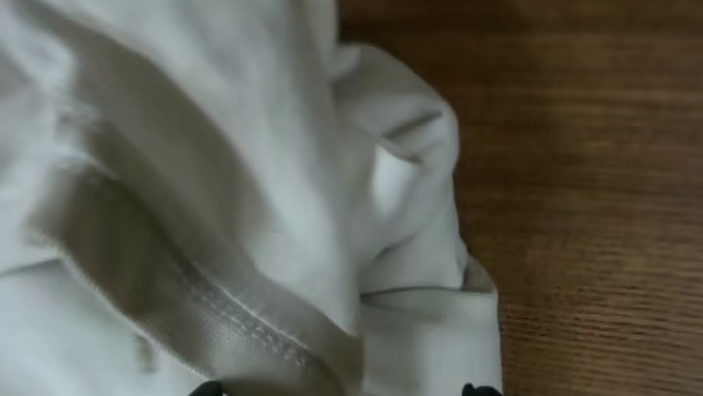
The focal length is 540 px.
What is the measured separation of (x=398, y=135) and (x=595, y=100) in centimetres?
5.0

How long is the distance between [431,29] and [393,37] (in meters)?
0.010

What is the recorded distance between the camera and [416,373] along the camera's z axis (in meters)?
0.142

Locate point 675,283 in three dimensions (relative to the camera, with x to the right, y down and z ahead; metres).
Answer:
(0.081, 0.021, 0.133)

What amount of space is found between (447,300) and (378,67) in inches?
2.47

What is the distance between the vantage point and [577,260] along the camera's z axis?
139 millimetres

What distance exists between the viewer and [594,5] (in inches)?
5.19

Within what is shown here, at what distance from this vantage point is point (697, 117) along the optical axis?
0.420 feet

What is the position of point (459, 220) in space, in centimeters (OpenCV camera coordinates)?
(2.9, 0.6, 14.2)

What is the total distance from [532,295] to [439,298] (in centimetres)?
2.6

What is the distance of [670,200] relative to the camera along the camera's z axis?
13.1cm

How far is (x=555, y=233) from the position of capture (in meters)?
0.140

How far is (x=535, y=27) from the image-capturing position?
0.446 feet

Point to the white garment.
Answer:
[128,198]

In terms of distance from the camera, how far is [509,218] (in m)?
0.143
